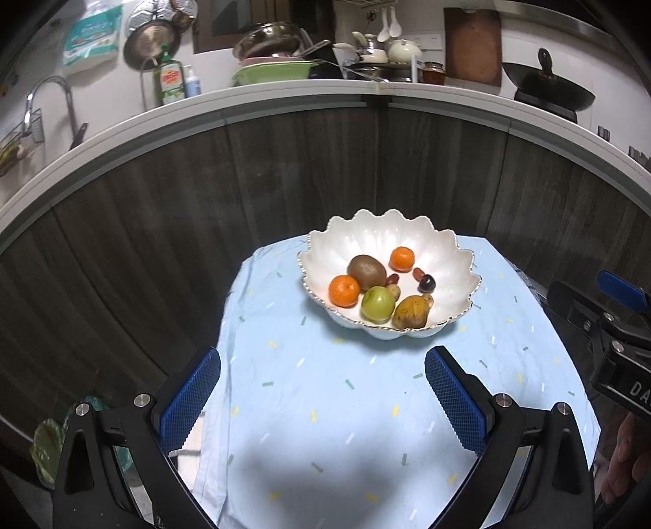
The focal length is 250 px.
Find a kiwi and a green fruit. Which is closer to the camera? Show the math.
Kiwi: pixel (369, 272), depth ~ 37.0 cm
Green fruit: pixel (378, 304), depth ~ 32.8 cm
Compare the depths: 32.8 < 37.0
Answer: green fruit
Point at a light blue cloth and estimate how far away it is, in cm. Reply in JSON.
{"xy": [326, 428], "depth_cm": 24.6}
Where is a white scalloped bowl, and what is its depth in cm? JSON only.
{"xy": [367, 234], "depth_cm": 46.9}
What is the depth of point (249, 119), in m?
0.42
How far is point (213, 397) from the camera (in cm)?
27.1
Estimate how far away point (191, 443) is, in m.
0.22
